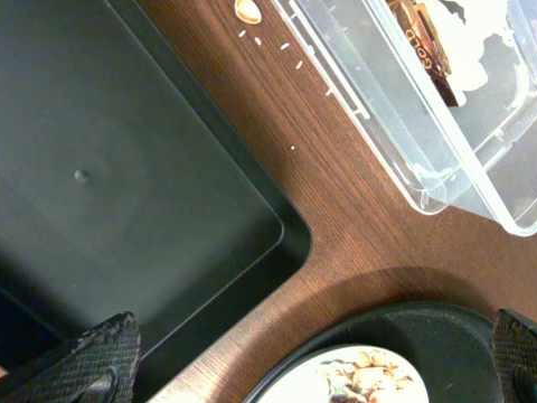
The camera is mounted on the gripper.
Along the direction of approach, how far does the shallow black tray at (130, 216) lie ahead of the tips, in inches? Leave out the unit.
5.8
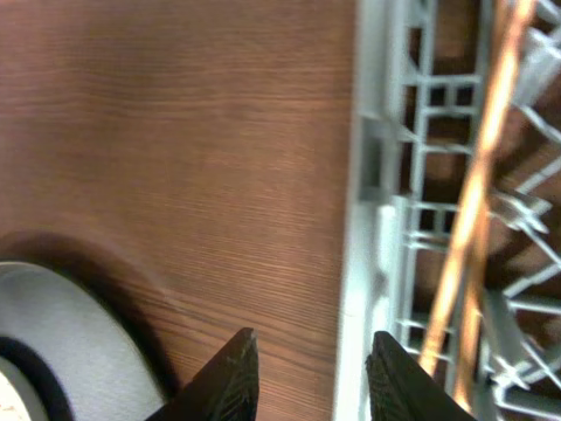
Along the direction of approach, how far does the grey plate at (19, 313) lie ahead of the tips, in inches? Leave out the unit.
8.7
